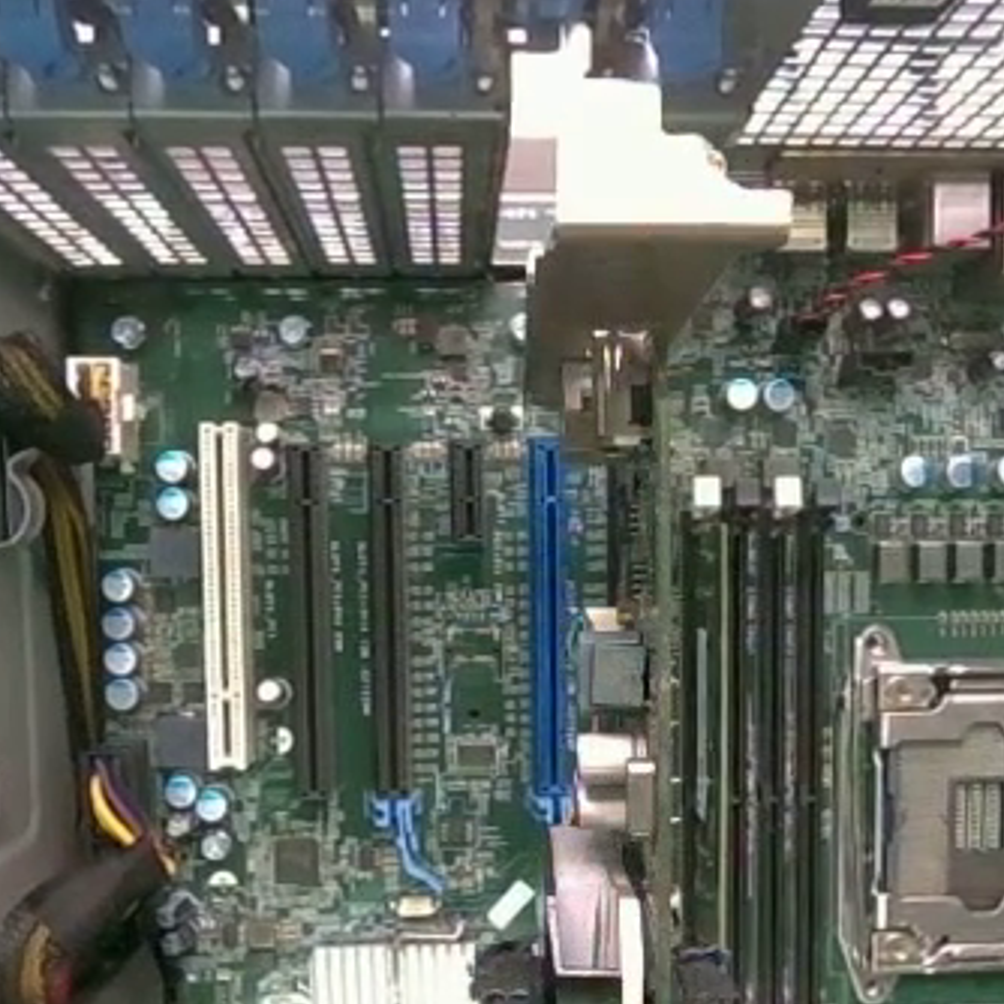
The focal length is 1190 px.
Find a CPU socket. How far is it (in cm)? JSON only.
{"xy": [972, 765], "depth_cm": 31.5}
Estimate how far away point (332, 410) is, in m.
0.302
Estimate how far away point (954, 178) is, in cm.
28.0
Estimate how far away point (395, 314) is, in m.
0.302
